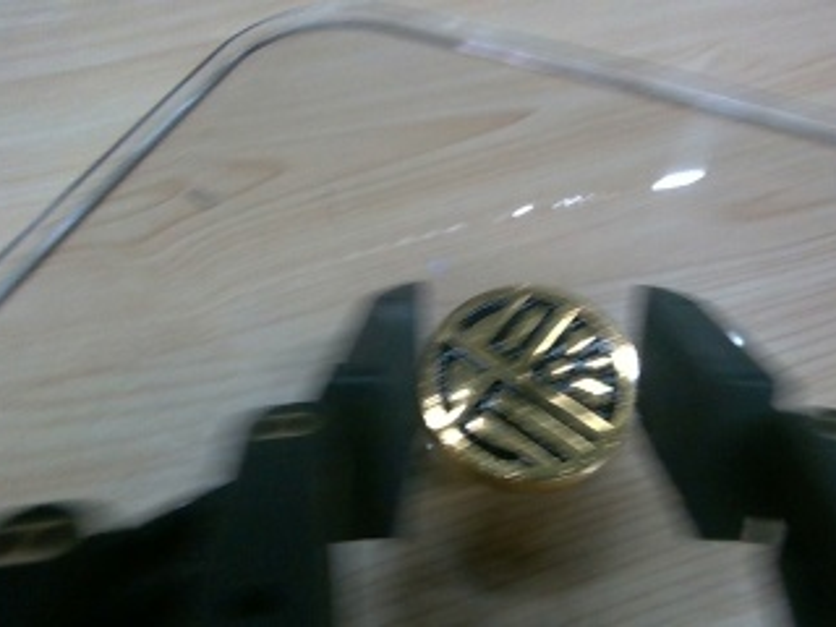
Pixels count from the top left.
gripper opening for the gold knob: 3 centimetres.
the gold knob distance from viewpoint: 9 centimetres.
